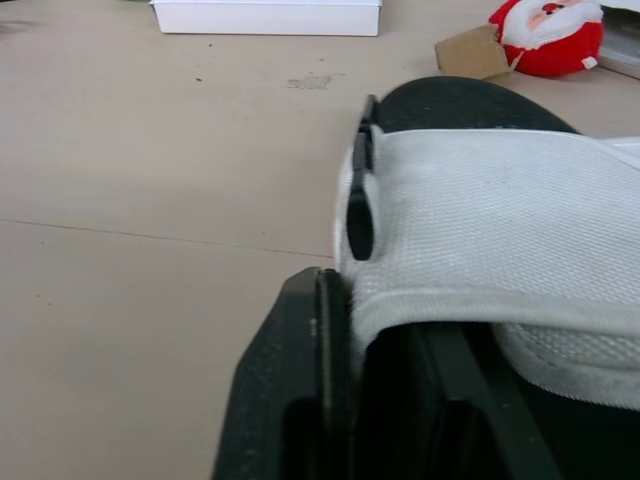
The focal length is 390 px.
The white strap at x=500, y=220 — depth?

0.087 m

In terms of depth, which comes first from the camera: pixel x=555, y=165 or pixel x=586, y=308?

pixel x=586, y=308

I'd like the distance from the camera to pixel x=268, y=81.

0.236 m

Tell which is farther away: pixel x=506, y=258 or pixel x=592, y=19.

pixel x=592, y=19

